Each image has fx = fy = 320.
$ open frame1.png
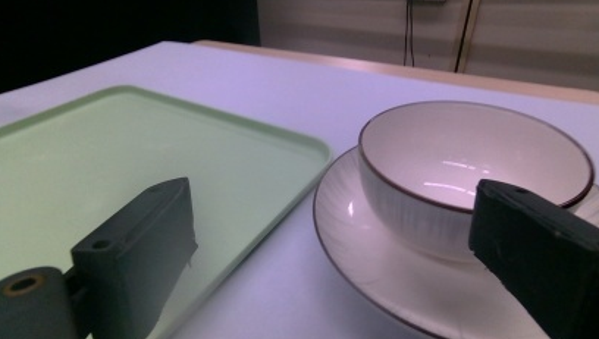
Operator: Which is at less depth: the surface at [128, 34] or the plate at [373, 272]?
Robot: The plate at [373, 272]
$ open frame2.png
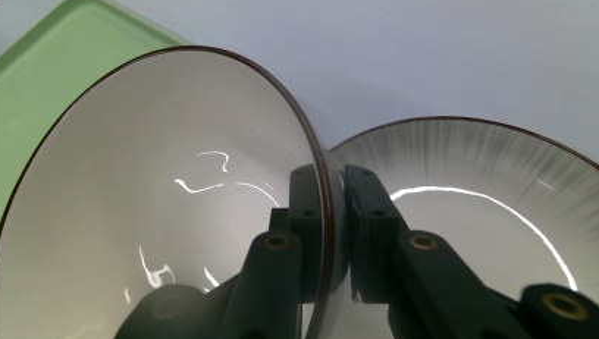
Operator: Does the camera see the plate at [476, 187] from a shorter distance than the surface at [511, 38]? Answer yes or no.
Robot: Yes
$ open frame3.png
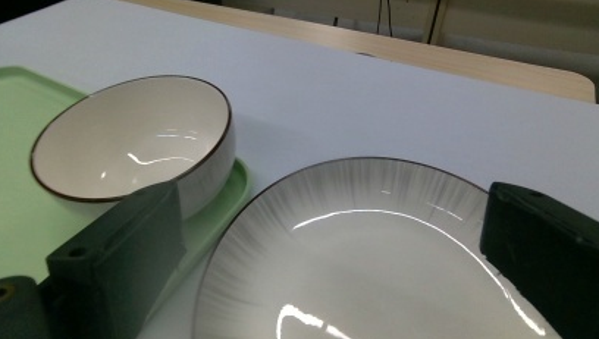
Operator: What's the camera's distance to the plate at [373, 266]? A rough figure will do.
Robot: 7 inches
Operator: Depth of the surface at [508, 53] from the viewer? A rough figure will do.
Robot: 52 inches
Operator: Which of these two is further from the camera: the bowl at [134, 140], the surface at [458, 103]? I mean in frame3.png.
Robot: The surface at [458, 103]
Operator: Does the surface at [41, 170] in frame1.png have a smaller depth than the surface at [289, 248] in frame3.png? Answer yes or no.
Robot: No
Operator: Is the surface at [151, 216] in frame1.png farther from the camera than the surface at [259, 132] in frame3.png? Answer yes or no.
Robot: No
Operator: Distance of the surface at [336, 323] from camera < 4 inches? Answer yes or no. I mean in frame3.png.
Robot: No
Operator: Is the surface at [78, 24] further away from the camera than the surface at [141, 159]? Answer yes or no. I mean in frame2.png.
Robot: Yes
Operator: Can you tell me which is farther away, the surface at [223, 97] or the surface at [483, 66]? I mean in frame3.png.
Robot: The surface at [483, 66]
